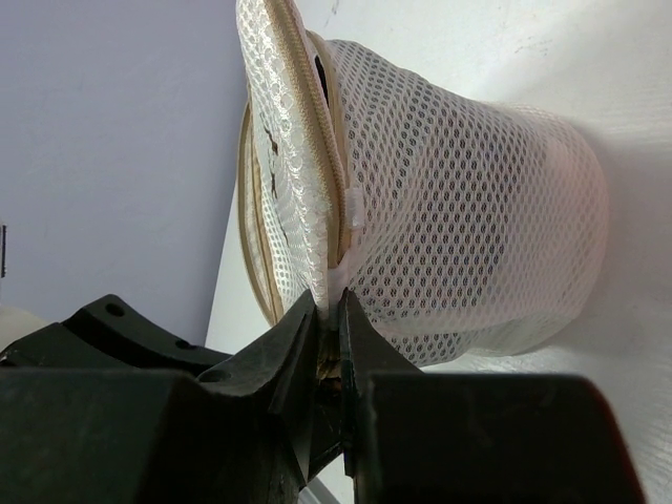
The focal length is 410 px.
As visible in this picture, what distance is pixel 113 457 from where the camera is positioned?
3.0 centimetres

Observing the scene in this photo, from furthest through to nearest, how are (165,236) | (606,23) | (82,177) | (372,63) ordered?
(165,236)
(82,177)
(606,23)
(372,63)

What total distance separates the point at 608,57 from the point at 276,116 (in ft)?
0.715

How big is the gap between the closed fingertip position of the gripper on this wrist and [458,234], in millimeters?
57

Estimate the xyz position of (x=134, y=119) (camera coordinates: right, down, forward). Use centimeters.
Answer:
(-33.8, -21.0, 66.0)

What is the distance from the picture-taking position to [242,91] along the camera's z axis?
747 mm

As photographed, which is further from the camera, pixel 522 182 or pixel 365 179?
pixel 522 182

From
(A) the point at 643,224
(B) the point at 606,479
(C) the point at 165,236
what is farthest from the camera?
(C) the point at 165,236

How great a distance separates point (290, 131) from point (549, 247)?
0.138 meters

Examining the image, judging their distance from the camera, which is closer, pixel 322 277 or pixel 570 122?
pixel 322 277

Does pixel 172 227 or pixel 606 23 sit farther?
pixel 172 227

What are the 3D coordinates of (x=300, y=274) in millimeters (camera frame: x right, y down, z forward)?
(-15, 9, 143)

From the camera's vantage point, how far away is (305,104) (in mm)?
118

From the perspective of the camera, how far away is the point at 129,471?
0.096 ft

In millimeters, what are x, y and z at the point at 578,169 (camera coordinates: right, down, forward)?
(120, -41, 210)

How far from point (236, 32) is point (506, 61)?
0.592 m

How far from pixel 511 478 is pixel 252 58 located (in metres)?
0.128

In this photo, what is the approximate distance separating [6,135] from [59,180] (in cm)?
8.2

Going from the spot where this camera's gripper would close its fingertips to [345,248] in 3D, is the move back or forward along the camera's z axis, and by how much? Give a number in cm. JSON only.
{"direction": "back", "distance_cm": 2.0}

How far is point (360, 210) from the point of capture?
0.418 ft

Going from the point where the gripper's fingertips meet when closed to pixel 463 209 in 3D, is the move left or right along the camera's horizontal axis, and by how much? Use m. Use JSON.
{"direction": "right", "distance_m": 0.052}

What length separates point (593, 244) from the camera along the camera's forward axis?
0.702 feet

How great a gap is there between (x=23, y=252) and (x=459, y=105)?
0.675 m

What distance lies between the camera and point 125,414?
3.2 centimetres

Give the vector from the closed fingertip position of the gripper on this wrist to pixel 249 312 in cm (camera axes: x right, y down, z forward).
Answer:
(-13.0, 7.1, 43.9)

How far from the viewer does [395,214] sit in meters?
0.146

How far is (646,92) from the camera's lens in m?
0.217
